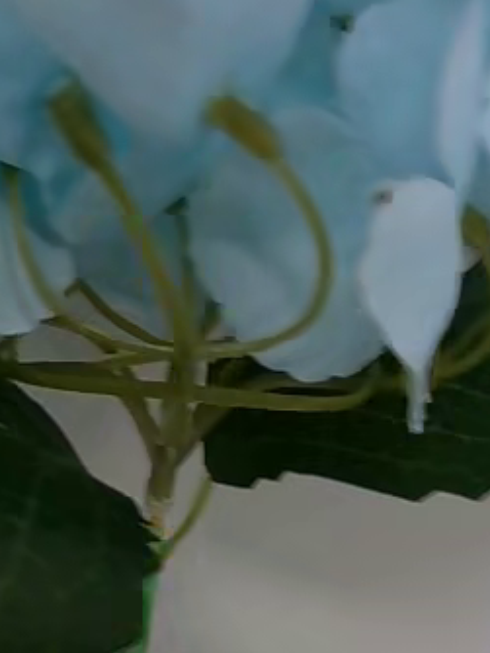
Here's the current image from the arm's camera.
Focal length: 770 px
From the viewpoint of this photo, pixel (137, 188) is 3 inches away.
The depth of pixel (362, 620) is 7 inches.
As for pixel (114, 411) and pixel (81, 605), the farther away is pixel (114, 411).
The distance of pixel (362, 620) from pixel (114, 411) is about 3 inches.
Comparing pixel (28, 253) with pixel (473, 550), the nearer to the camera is pixel (28, 253).
